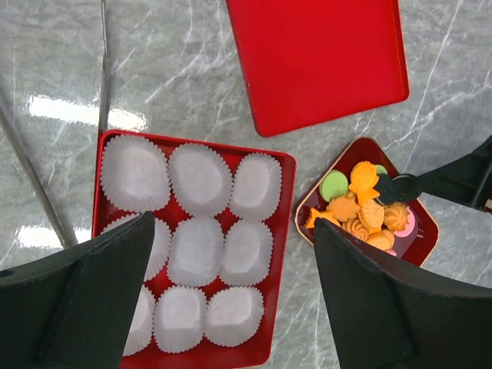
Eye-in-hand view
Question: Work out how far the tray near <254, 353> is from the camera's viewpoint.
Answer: About 356 millimetres.

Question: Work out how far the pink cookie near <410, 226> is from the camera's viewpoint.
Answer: About 443 millimetres.

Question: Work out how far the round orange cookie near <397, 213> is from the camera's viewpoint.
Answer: About 429 millimetres.

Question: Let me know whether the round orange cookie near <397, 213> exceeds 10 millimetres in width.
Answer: Yes.

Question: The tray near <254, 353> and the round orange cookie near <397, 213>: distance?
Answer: About 272 millimetres.

